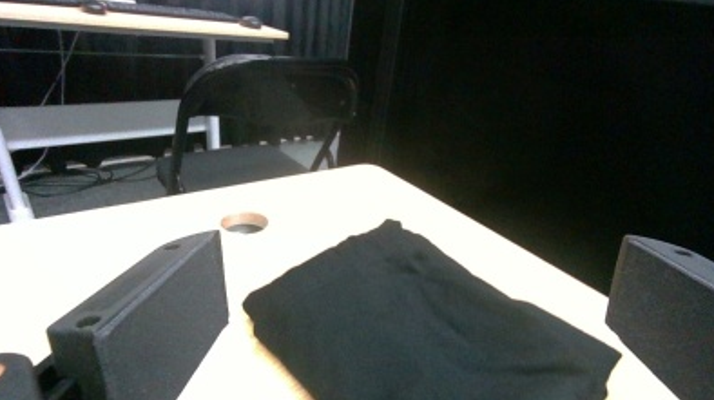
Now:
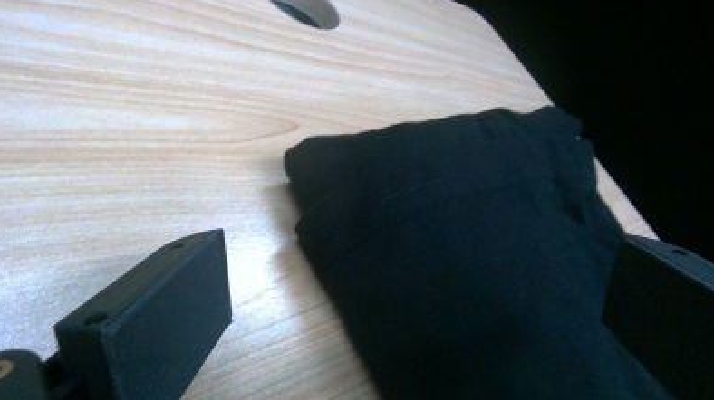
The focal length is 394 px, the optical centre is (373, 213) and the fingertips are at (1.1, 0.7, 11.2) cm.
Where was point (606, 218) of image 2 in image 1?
[435, 264]
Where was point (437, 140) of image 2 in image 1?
[307, 267]
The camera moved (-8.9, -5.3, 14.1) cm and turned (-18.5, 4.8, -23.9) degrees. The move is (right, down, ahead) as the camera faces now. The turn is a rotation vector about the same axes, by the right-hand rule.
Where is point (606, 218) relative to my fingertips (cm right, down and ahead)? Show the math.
Match in image 1: (435, 264)
Lens distortion: small
With the camera's turn undone = (435, 264) rotated by (18.5, -4.8, 23.9) degrees = (403, 153)
Disparity in x = 403 - 606 = -203 px
Pixels from centre = 403 - 373 = 30 px
Depth = (focal length * move right - pixels from centre * move ahead) / disparity = (394 * (-8.9) - 30 * 14.1) / (-203) = (-3506.6 - 423) / (-203) = -3929.6 / (-203) = 19.4 cm
Right of the camera = (x - centre x) * depth / focal length = (606 - 373) * 19.4 / 394 = 11.5 cm
Down from the camera = (y - centre y) * depth / focal length = (218 - 213) * 19.4 / 394 = 0.2 cm
From the fingertips = (right, down, depth) - fingertips = (11.5, 0.2, 19.4) - (1.1, 0.7, 11.2) = (10.4, -0.5, 8.2) cm
Would the fingertips close on that exact spot? no
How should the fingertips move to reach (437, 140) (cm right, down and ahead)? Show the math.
Match in image 1: (307, 267)
Lens distortion: small
With the camera's turn undone = (307, 267) rotated by (18.5, -4.8, 23.9) degrees = (282, 102)
Disparity in x = 282 - 437 = -155 px
Pixels from centre = 282 - 373 = -91 px
Depth = (focal length * move right - pixels from centre * move ahead) / disparity = (394 * (-8.9) - (-91) * 14.1) / (-155) = (-3506.6 - (-1283.1)) / (-155) = -2223.5 / (-155) = 14.3 cm
Right of the camera = (x - centre x) * depth / focal length = (437 - 373) * 14.3 / 394 = 2.3 cm
Down from the camera = (y - centre y) * depth / focal length = (140 - 213) * 14.3 / 394 = -2.6 cm
From the fingertips = (right, down, depth) - fingertips = (2.3, -2.6, 14.3) - (1.1, 0.7, 11.2) = (1.2, -3.3, 3.1) cm
Would the fingertips close on that exact spot? no
